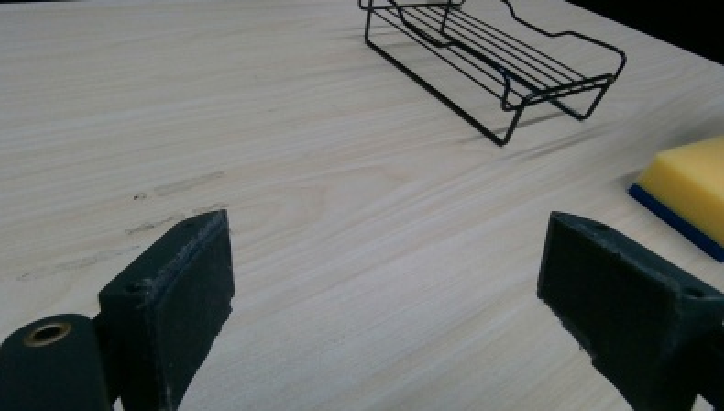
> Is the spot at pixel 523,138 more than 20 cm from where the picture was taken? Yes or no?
Yes
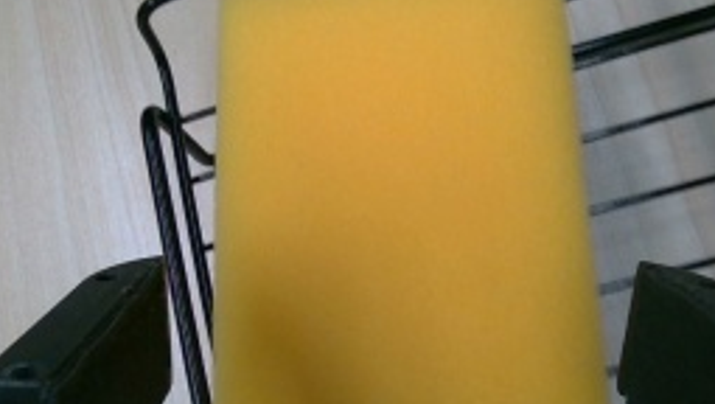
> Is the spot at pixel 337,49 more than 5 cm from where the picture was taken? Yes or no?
Yes
